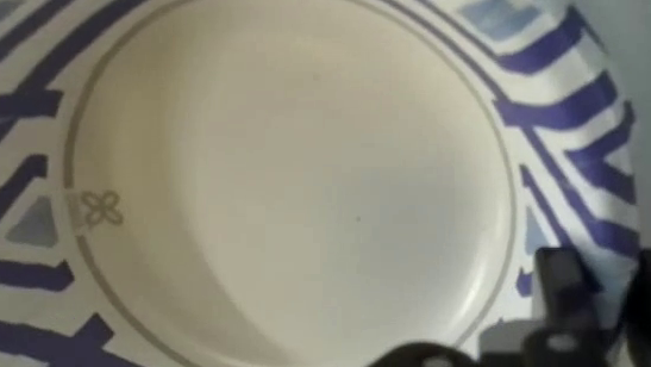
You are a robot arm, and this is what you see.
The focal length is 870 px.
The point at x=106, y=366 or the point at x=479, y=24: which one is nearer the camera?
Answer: the point at x=479, y=24
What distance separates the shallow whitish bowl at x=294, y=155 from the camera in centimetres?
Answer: 19.0 cm
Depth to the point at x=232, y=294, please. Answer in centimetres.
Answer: 20.5 cm
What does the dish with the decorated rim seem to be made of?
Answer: coated paper, by the look of it
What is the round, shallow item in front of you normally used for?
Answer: serving or holding food
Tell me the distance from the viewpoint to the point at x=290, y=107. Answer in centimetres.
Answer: 18.6 cm
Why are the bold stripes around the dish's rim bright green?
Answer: The bold stripes around the rim are actually bluish purple, not green.
